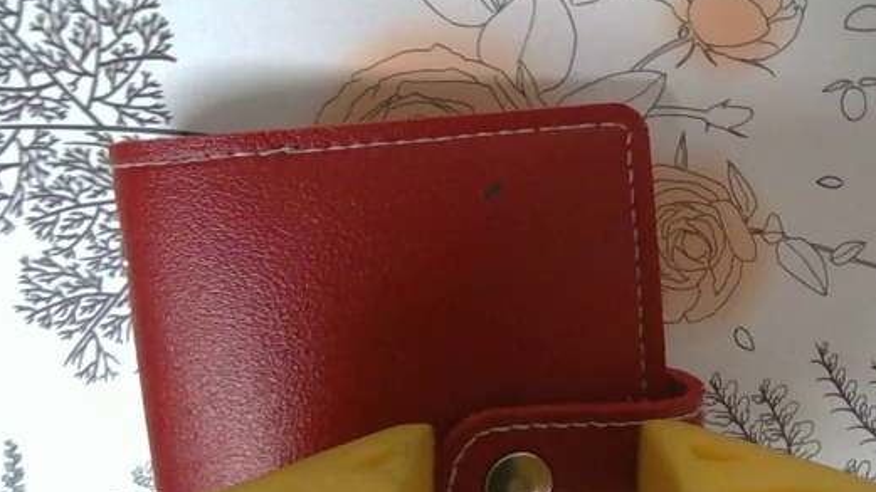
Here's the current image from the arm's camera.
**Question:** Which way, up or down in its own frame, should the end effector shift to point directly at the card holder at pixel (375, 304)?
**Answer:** up

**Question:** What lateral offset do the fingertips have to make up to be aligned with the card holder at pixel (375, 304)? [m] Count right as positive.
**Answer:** -0.022

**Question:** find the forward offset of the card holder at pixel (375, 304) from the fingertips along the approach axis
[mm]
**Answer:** 6

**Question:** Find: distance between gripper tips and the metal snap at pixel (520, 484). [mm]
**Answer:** 6

